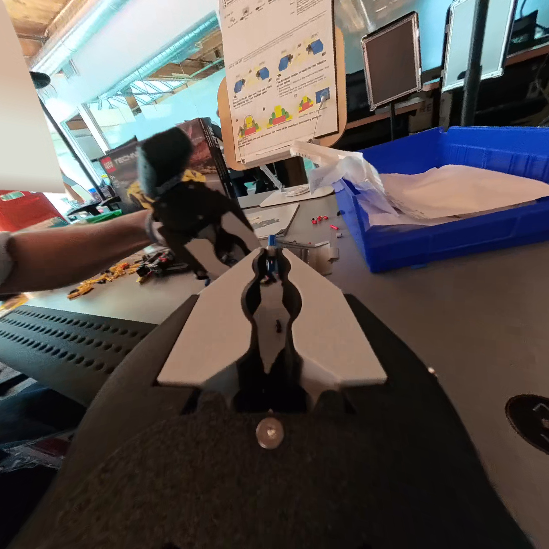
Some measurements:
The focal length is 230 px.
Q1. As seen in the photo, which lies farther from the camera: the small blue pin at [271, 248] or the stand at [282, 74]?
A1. The stand.

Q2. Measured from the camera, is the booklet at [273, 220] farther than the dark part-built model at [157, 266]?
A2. Yes.

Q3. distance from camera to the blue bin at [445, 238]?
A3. 23.9 cm.

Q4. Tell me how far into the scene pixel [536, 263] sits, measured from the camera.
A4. 23.1 cm.

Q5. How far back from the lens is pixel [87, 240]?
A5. 32.8 cm.

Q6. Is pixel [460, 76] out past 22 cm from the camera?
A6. Yes.

